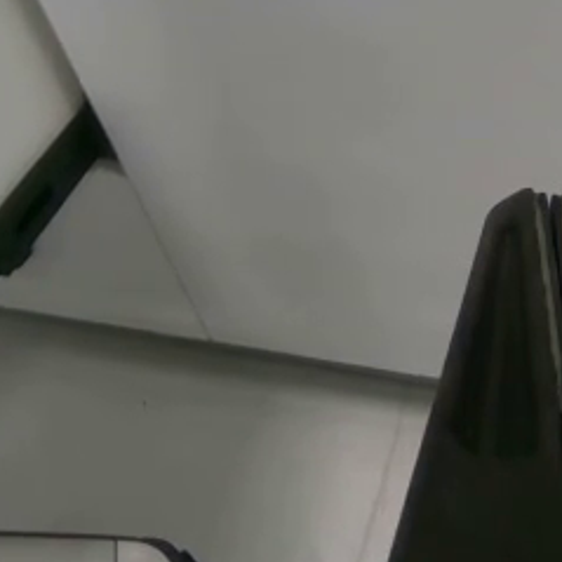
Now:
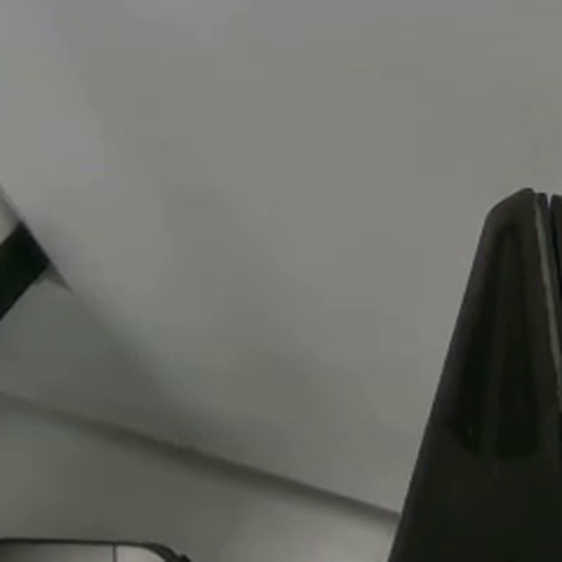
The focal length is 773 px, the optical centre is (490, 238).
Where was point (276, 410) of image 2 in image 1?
[305, 284]
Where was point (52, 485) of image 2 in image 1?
[84, 404]
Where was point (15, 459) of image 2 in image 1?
[43, 386]
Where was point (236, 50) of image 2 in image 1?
out of view
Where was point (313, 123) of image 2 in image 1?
out of view
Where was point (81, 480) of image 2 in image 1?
[110, 397]
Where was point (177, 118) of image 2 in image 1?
out of view
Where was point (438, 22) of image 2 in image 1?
out of view
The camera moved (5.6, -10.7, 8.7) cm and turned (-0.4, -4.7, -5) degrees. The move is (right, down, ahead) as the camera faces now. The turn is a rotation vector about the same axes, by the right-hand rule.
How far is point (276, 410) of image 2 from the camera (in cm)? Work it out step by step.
In image 1: (305, 284)
Lens distortion: small
With the camera's turn undone = (305, 284) rotated by (0.4, 4.7, 5) degrees = (368, 265)
Shift in y = 265 - 410 = -145 px
Pixels from centre = 265 - 238 = 27 px
Depth = (focal length * move down - pixels from centre * move ahead) / shift = (773 * (-10.7) - 27 * 8.7) / (-145) = (-8271.1 - 234.9) / (-145) = -8506 / (-145) = 58.7 cm
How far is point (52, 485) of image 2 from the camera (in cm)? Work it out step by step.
In image 1: (84, 404)
Lens distortion: small
With the camera's turn undone = (84, 404) rotated by (0.4, 4.7, 5) degrees = (150, 360)
Shift in y = 360 - 485 = -125 px
Pixels from centre = 360 - 238 = 122 px
Depth = (focal length * move down - pixels from centre * move ahead) / shift = (773 * (-10.7) - 122 * 8.7) / (-125) = (-8271.1 - 1061.4) / (-125) = -9332.5 / (-125) = 74.7 cm
